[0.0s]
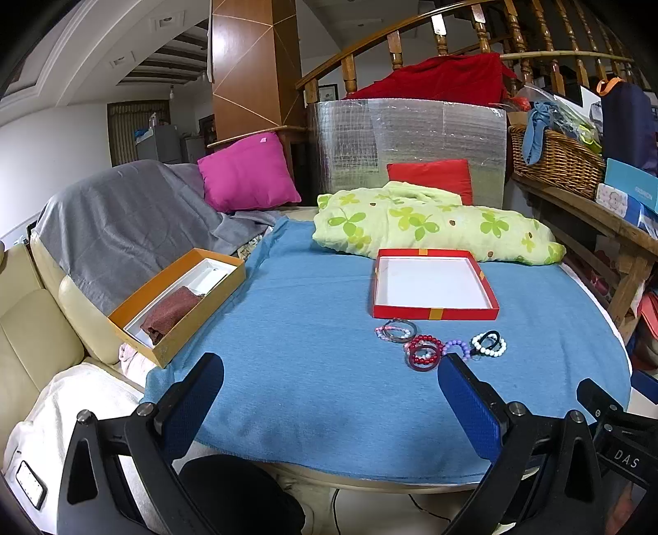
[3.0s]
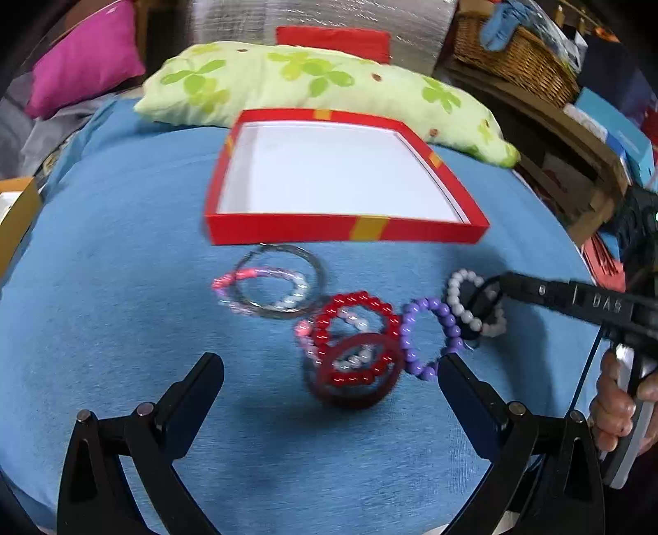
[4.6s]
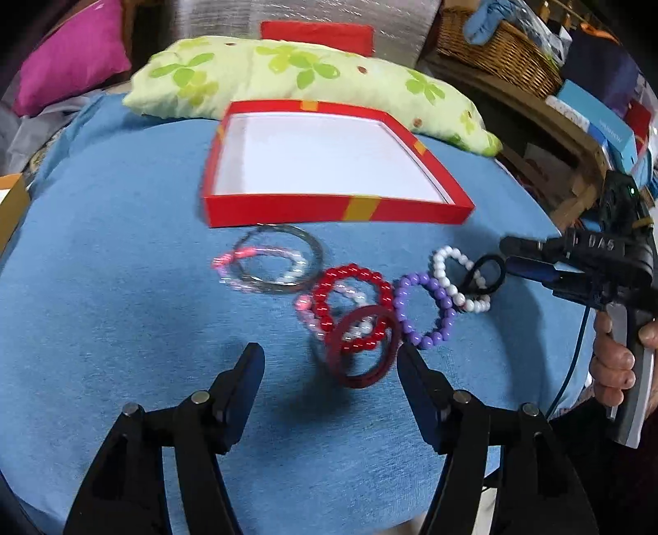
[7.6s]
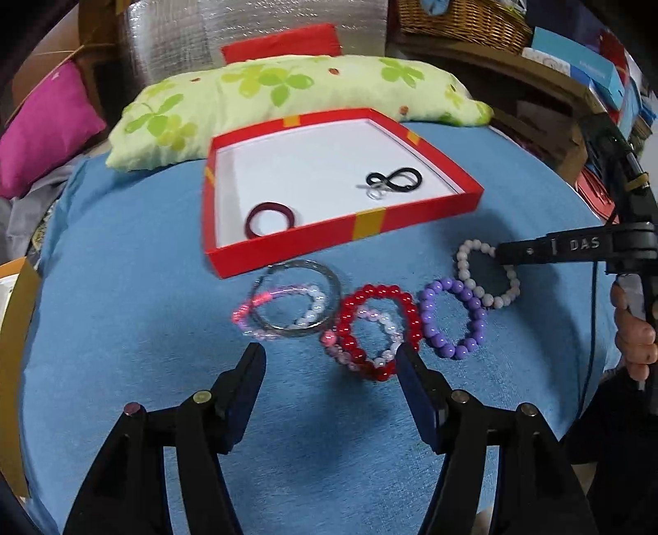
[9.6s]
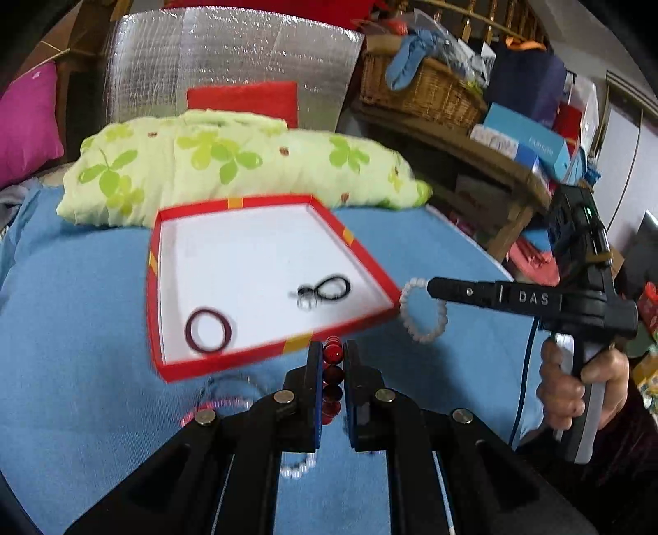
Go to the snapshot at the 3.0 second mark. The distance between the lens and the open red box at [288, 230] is 187 millimetres.
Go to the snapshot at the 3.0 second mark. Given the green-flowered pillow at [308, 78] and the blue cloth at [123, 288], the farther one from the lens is the green-flowered pillow.
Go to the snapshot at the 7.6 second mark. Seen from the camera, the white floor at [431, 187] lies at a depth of 252 millimetres.
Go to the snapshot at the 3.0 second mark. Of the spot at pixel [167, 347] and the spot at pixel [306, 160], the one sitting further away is the spot at pixel [306, 160].
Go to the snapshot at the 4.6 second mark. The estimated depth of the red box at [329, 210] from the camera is 199 millimetres.
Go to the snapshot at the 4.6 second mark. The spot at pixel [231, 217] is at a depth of 180 millimetres.
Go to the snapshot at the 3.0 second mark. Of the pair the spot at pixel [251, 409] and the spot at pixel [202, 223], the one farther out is the spot at pixel [202, 223].
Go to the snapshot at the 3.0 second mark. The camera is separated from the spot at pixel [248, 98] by 301 millimetres.
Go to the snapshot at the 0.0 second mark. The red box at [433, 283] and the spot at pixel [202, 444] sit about 595 millimetres from each other.
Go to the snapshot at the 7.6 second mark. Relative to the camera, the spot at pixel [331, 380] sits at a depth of 144 millimetres.
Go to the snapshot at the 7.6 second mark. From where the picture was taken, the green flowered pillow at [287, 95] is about 318 millimetres away.
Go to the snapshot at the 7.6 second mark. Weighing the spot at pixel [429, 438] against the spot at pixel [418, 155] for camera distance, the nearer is the spot at pixel [429, 438].
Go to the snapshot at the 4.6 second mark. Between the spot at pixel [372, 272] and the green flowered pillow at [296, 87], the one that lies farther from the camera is the green flowered pillow at [296, 87].
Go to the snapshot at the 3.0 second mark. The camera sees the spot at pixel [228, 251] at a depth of 184 millimetres.
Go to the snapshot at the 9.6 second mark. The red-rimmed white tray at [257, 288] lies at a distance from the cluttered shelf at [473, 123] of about 883 millimetres.
